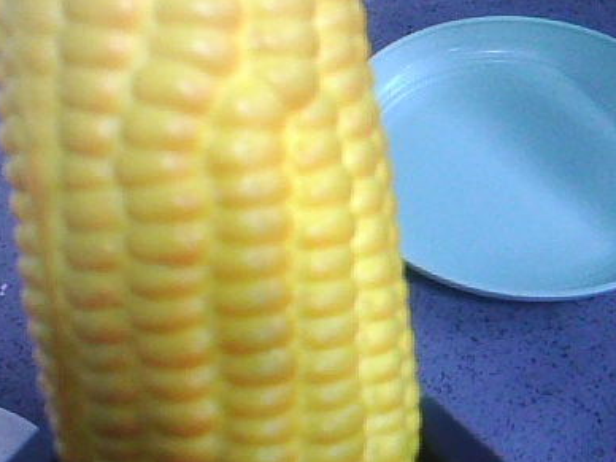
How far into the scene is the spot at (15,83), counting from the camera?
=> 8.4 cm
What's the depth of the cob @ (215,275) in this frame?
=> 8.1 cm
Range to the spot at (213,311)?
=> 8.2 cm
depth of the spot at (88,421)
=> 8.7 cm
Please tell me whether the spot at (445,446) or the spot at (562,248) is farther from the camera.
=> The spot at (562,248)
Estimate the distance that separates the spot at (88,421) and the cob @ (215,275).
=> 2.4 cm
